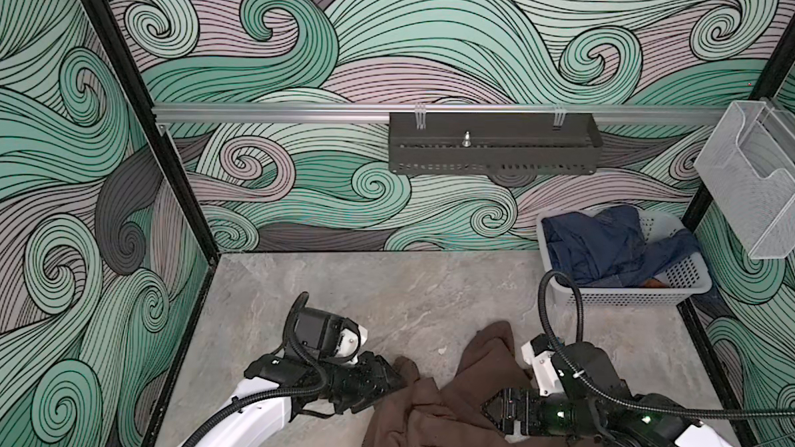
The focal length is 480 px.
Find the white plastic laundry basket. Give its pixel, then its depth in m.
(598, 256), 1.138 m
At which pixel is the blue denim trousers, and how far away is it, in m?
(608, 247), 1.149 m
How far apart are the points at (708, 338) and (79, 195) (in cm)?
131.8
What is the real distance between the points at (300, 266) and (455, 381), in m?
0.51
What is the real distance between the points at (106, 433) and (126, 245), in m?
0.35
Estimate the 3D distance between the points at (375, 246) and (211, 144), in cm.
44.7
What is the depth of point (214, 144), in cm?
105.4
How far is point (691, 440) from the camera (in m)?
0.52
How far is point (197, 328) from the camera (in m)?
1.10
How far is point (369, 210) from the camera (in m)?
1.19
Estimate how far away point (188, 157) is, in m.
1.08
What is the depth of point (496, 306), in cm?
114.2
